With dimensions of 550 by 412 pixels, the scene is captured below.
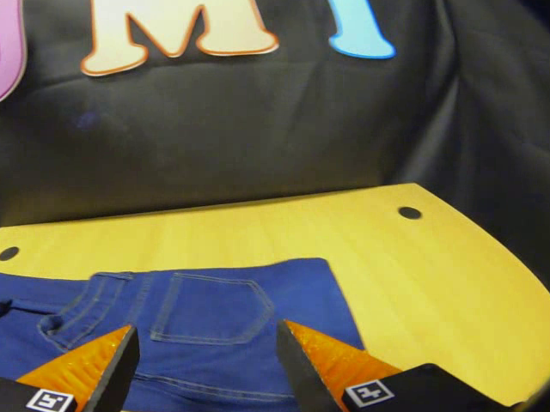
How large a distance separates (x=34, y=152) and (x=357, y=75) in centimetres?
72.4

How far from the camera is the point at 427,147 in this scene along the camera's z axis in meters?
0.702

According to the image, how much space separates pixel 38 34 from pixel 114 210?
488mm

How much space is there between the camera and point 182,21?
37.8 cm

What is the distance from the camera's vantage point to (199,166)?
1.749 feet

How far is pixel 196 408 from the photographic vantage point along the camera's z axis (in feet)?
0.583

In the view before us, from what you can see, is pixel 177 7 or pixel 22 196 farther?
pixel 22 196

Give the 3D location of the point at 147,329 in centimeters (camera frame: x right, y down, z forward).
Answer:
(-13.1, 15.5, 24.8)

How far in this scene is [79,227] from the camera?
0.510m

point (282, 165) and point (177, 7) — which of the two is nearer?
point (177, 7)

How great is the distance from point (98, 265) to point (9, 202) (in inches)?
14.76

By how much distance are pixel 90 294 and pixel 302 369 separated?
322mm

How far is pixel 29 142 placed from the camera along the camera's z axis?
38.5 cm

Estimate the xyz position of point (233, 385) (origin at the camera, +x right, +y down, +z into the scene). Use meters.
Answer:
(-0.026, 0.186, 0.200)

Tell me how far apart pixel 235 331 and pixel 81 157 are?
1.566ft

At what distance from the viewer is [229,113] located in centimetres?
49.3

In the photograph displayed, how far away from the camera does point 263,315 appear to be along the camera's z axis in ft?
0.950

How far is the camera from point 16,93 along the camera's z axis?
31.4 cm

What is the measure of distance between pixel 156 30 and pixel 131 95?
15.5 centimetres

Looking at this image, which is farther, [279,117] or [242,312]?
[279,117]

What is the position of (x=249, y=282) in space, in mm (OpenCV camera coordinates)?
(-29, 112, 342)

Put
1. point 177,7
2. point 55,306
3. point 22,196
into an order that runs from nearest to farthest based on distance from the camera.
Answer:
point 55,306, point 177,7, point 22,196

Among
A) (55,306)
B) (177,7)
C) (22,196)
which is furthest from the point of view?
(22,196)
